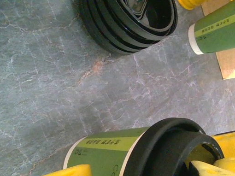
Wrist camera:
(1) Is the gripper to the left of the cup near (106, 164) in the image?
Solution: no
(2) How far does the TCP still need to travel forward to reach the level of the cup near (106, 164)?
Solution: 1.1 centimetres
